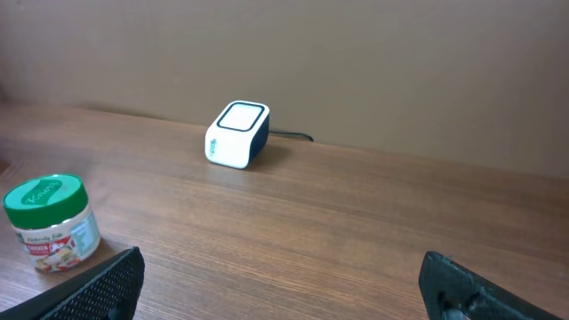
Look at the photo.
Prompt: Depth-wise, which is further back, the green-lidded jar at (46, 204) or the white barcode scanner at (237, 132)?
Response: the white barcode scanner

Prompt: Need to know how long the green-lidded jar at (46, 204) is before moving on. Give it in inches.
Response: 3.9 inches

